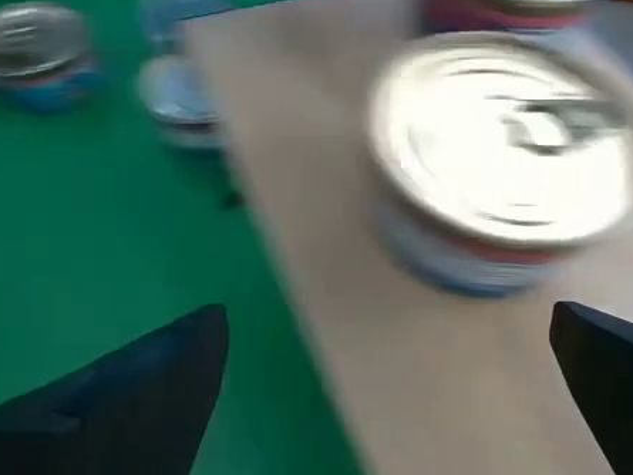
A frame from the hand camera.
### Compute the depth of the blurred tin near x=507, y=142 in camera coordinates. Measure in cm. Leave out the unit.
14.2

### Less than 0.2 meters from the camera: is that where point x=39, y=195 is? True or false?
False.

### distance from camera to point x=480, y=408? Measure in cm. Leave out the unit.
13.5

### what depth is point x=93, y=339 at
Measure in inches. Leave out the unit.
11.6

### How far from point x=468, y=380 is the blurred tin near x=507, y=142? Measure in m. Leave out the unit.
0.076

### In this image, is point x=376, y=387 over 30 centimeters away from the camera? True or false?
False.

